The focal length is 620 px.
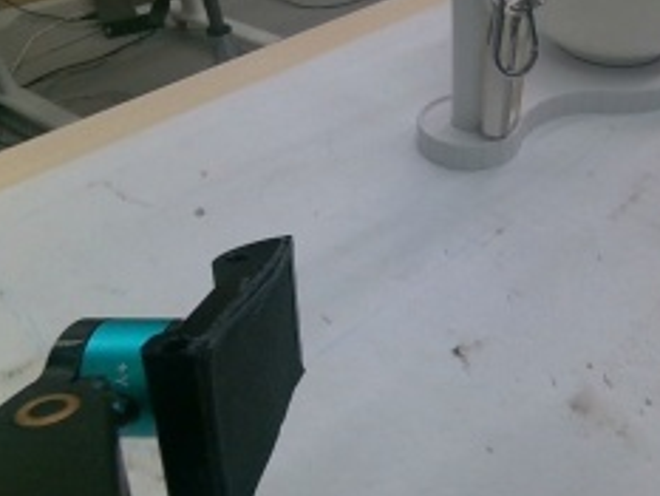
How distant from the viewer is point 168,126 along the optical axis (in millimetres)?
391

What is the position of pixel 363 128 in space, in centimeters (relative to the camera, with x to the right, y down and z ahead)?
(2.1, -7.0, 36.7)

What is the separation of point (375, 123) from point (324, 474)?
22.3 cm

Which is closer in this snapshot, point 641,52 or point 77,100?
point 641,52

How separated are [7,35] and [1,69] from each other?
507mm

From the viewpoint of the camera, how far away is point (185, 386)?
7.6cm

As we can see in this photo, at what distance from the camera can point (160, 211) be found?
1.084 feet

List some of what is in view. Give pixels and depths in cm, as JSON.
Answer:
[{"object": "metal clip", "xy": [511, 38], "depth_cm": 28.4}]

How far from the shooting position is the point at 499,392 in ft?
0.733

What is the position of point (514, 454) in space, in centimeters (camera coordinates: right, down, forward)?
(6.4, 7.2, 20.5)

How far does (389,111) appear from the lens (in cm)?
37.8

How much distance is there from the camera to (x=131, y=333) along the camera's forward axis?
0.086m

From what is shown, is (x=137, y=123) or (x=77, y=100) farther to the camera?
(x=77, y=100)

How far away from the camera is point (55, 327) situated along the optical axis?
0.280m

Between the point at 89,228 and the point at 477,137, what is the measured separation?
202 millimetres

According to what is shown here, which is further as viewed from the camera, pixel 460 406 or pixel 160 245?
pixel 160 245

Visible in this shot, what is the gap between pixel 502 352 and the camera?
23.6 cm

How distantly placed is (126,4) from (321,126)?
1.917 meters
